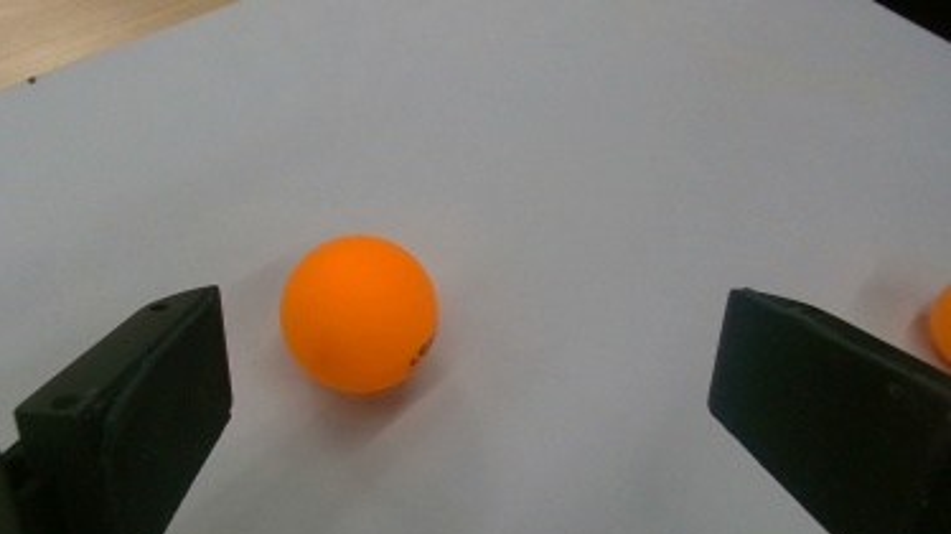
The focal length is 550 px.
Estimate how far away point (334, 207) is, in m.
0.186
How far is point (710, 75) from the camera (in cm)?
25.9
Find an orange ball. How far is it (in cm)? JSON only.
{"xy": [357, 301], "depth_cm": 12.9}
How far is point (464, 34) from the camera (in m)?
0.244
